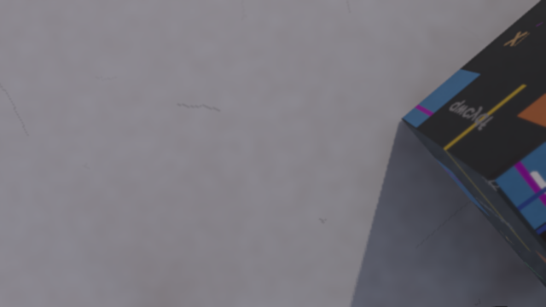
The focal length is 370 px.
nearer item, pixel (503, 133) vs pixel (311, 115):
pixel (503, 133)
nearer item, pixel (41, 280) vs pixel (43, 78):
pixel (43, 78)
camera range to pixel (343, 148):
10.8 cm
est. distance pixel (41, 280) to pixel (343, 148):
10.5 cm
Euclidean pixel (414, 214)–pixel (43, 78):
11.3 cm
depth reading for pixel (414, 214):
11.6 cm
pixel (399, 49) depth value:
9.9 cm
